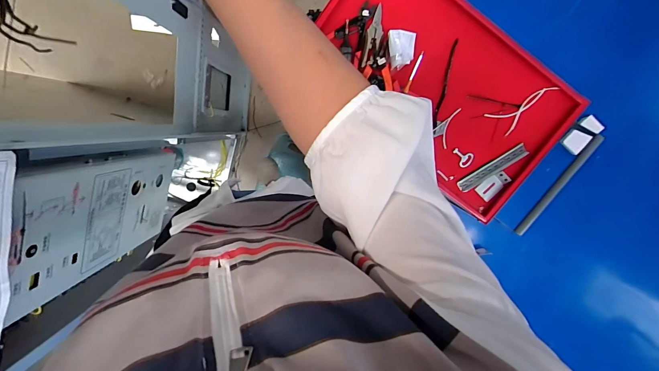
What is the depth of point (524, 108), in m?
0.857
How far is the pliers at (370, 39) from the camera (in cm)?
83.3
